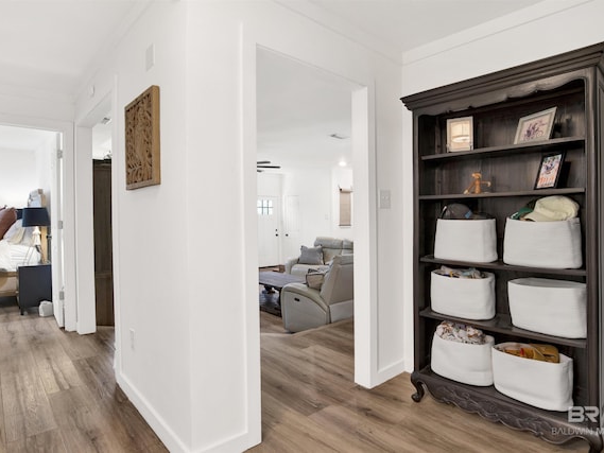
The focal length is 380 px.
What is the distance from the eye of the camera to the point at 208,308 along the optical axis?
1.77m

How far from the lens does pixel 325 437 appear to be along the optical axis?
198cm

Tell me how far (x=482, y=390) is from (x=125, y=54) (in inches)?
114

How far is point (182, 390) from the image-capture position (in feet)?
5.85

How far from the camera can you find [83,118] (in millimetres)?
3461

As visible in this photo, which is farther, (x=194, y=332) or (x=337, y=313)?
(x=337, y=313)

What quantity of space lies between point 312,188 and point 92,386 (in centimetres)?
751

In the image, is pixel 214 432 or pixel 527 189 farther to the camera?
pixel 527 189

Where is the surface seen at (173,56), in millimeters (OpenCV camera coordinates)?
(-599, -792, 1778)

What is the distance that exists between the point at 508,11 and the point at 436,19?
1.33 ft

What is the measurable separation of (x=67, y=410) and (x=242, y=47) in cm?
231

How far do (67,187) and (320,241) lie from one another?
16.6ft

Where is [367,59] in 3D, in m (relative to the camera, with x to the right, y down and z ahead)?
(0.43, -1.10, 2.53)

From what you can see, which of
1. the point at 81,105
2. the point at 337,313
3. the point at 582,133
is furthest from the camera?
the point at 337,313

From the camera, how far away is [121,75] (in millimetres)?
2445

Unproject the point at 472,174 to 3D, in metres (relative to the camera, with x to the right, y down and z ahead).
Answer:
(1.06, -0.32, 2.39)

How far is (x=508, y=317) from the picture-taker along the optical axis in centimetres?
226

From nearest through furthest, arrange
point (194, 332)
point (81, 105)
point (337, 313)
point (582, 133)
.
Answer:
point (194, 332) → point (582, 133) → point (81, 105) → point (337, 313)

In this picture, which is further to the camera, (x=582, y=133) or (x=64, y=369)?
(x=64, y=369)

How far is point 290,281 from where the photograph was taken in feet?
19.4

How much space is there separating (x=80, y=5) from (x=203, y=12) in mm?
955

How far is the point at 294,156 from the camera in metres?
7.54

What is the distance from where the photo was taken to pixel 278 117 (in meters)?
4.60
